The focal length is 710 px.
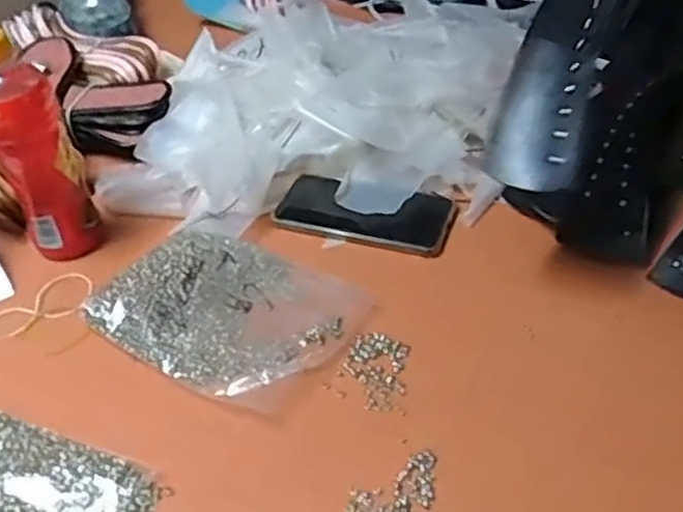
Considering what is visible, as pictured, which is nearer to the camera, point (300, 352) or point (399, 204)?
point (300, 352)

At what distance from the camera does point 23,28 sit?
0.829 m

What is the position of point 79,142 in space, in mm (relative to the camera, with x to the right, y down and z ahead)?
(-280, -121, 746)

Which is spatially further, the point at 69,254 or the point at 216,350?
the point at 69,254

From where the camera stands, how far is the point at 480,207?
621 millimetres

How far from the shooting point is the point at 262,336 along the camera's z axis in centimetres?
55.4

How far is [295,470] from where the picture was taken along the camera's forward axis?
0.479 m

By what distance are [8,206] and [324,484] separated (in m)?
0.398

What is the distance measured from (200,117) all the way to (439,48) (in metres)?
0.243

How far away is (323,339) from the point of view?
1.776ft

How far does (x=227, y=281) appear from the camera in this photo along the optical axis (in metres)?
0.588

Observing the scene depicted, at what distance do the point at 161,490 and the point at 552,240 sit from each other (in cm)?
35.4

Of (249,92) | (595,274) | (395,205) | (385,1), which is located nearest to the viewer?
(595,274)

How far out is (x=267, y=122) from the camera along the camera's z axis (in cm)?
69.1

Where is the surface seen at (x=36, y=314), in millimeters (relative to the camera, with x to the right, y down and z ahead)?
(-257, 49, 588)

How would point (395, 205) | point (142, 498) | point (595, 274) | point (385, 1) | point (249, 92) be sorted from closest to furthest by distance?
1. point (142, 498)
2. point (595, 274)
3. point (395, 205)
4. point (249, 92)
5. point (385, 1)

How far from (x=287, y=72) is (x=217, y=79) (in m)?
0.082

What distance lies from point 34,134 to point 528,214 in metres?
0.409

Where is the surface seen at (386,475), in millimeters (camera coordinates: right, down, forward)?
(30, 146, 478)

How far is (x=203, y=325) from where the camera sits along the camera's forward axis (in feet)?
1.836

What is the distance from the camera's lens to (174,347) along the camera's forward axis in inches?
21.42

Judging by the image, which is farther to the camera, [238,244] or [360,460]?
[238,244]

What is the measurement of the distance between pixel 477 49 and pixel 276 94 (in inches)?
7.86
